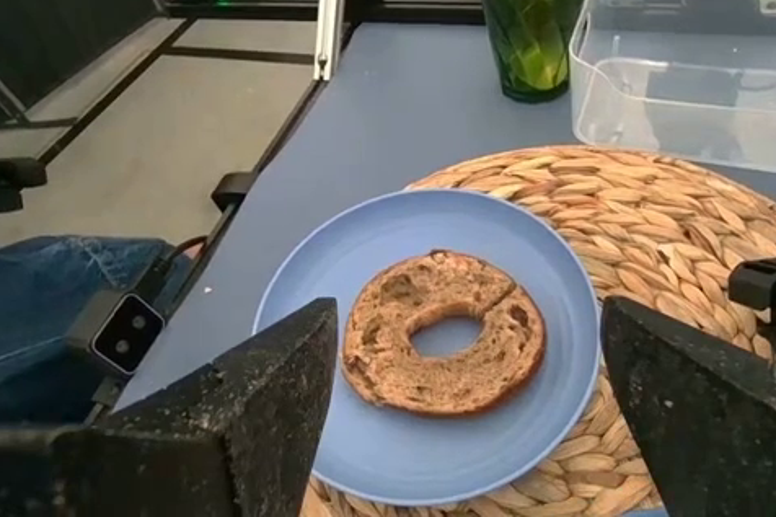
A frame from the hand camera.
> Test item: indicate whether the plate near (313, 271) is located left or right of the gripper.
left
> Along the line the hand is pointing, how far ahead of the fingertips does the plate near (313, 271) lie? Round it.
~0.21 meters
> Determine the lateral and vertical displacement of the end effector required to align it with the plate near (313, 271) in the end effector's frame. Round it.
0.08 meters to the left; 0.09 meters down
